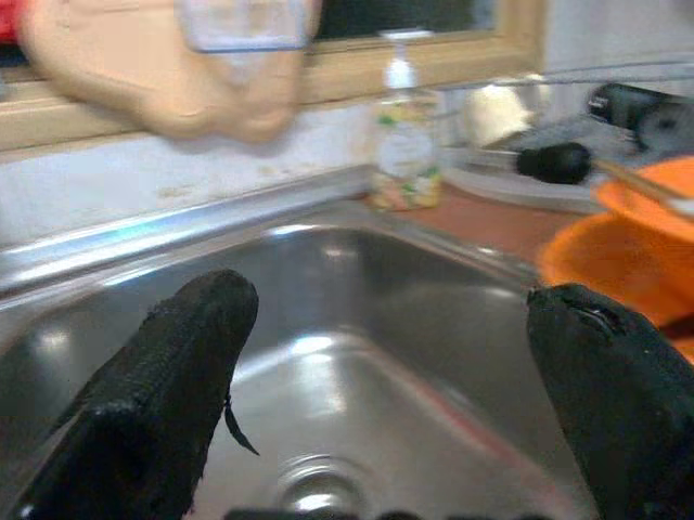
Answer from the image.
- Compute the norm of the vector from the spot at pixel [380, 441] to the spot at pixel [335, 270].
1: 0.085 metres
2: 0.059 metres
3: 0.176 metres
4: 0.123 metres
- 3
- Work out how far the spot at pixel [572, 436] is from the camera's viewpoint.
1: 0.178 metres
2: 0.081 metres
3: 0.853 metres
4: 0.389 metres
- 2
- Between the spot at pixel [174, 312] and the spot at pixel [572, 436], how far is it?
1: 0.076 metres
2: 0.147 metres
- 1
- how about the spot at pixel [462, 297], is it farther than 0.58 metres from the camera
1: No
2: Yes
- 1
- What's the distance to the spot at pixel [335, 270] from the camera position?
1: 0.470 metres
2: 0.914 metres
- 1
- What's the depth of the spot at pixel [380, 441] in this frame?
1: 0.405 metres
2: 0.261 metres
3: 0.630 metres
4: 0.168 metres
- 1
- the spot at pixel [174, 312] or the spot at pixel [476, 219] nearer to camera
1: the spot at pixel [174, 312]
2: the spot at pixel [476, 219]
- 1
